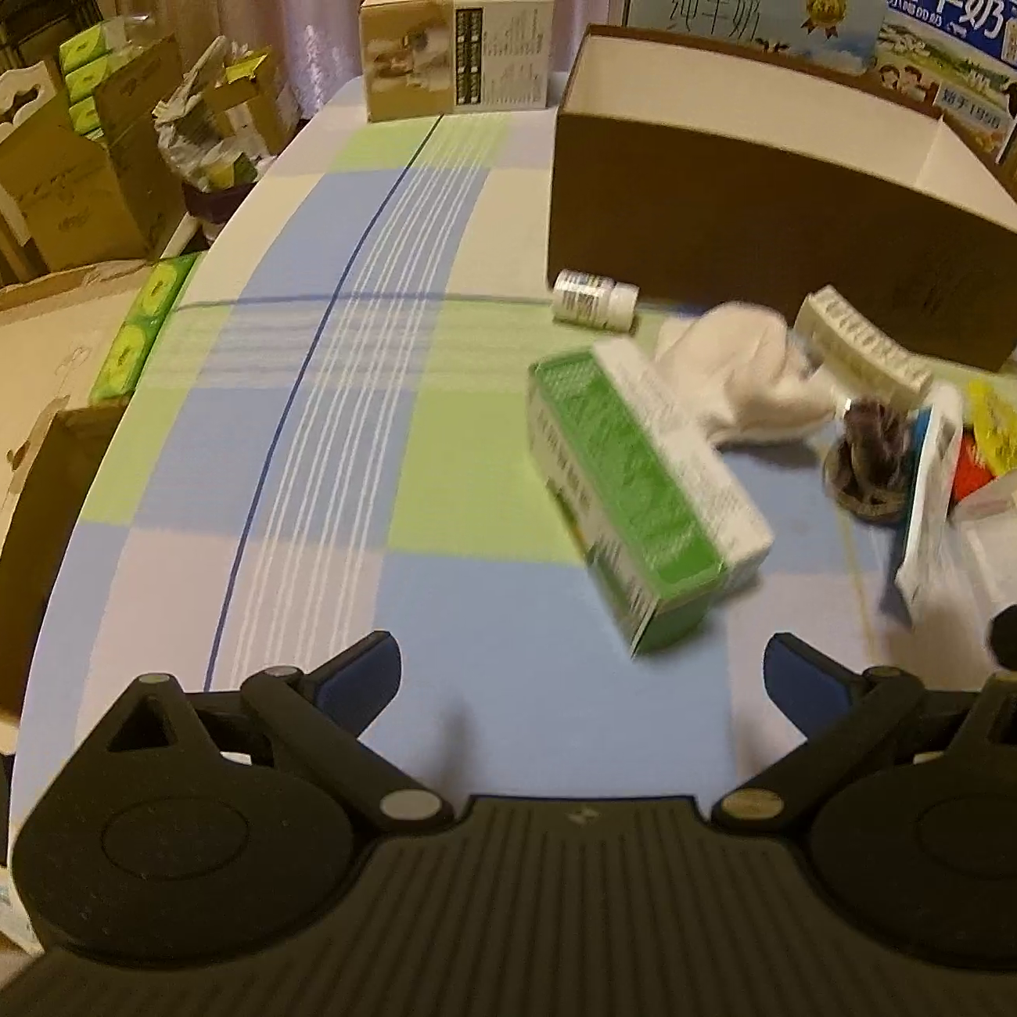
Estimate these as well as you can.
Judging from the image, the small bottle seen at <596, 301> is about 4.7 centimetres long.
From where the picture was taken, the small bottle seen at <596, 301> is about 31.9 centimetres away.
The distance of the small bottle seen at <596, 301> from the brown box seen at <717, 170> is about 10.2 centimetres.
